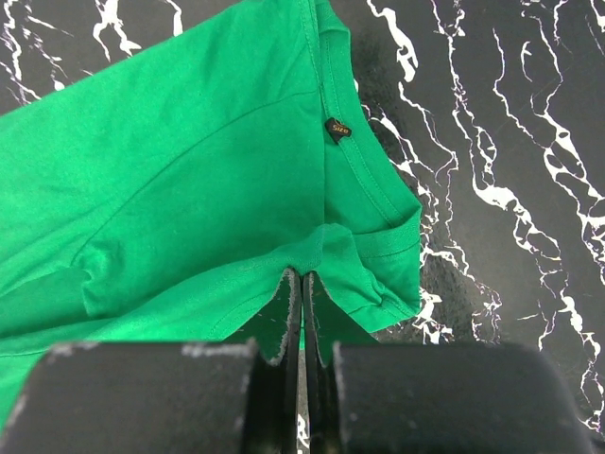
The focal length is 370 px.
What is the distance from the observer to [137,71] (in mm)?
253

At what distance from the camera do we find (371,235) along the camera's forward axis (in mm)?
262

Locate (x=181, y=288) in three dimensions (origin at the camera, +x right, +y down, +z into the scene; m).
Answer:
(-0.087, 0.040, 0.255)

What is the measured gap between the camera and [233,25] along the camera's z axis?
248 mm

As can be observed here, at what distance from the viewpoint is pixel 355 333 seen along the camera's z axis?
0.281 ft

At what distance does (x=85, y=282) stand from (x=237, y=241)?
0.111 m

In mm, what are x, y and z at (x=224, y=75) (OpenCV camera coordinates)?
(-56, -106, 251)

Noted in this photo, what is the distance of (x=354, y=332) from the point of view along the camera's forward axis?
86mm

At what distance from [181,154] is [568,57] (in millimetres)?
283

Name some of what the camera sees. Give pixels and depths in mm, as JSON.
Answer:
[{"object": "neck label", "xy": [337, 129], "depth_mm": 255}]

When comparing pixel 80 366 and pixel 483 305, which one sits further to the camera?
pixel 483 305

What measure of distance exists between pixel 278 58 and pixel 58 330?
0.244 meters

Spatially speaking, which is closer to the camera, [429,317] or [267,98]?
[267,98]

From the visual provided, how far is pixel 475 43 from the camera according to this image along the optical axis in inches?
10.24

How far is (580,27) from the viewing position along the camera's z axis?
0.852ft

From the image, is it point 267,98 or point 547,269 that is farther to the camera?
point 547,269

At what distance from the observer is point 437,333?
277 millimetres

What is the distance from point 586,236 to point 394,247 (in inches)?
5.81
